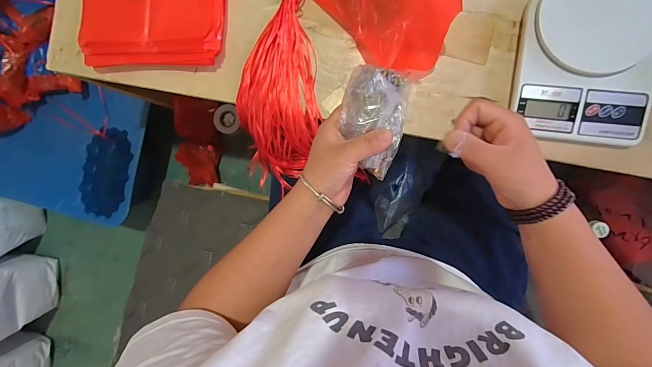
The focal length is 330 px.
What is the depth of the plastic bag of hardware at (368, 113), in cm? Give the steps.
Edge pixels: (391, 70), (373, 176)
True span ≈ 11.4 cm
Apparent span = √((391 - 373)² + (176 - 70)²) = 108 px
Depth = focal length · true span / apparent span = 330 · 11.4 / 108 = 34.8 cm
